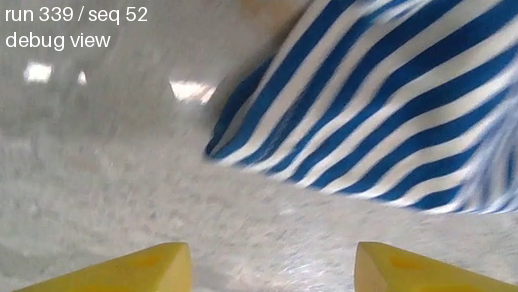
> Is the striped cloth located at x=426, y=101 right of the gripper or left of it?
right
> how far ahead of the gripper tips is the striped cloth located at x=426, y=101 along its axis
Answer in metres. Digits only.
0.036
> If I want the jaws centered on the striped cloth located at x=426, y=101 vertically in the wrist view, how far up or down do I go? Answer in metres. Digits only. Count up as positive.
+0.025
